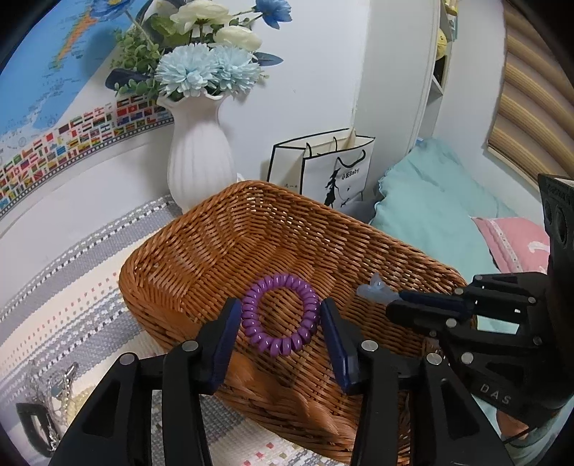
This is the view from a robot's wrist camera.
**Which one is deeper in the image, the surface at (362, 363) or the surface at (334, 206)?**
The surface at (334, 206)

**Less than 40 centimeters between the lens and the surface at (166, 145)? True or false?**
True

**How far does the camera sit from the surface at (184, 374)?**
~6.1 centimeters

